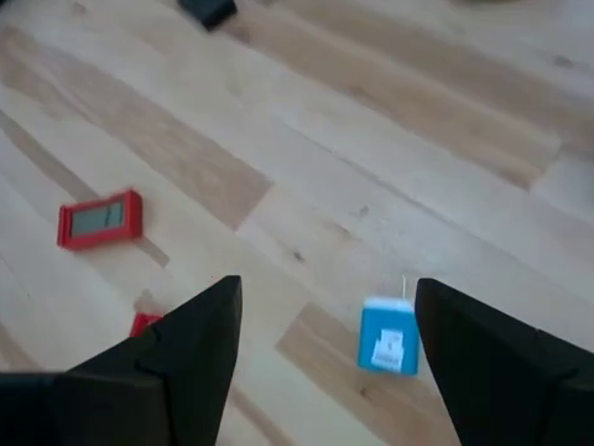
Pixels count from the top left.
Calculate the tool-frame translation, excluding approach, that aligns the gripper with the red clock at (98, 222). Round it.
6 in left; 2 in down
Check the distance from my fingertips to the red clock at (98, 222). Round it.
10 in
